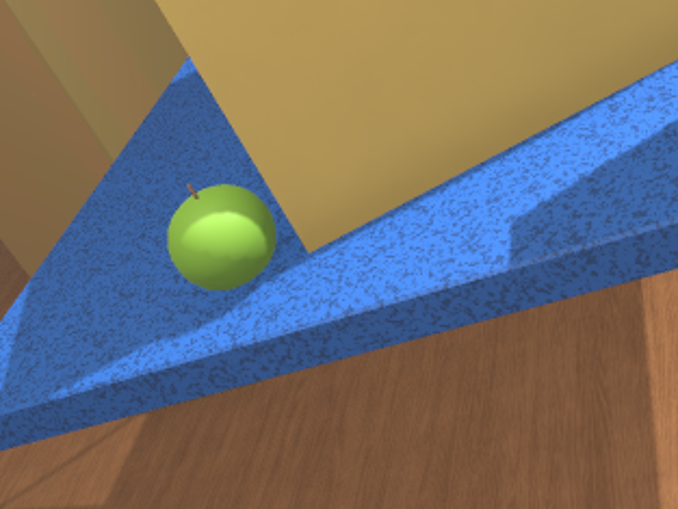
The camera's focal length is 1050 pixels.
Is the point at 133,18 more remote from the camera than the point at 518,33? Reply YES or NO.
YES
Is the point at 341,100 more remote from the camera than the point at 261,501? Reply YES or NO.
NO
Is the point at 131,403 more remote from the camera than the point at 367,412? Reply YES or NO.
NO
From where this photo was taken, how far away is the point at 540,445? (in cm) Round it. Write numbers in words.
one hundred sixty-three centimetres
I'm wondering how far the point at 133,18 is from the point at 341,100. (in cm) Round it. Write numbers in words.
one hundred fifty-six centimetres
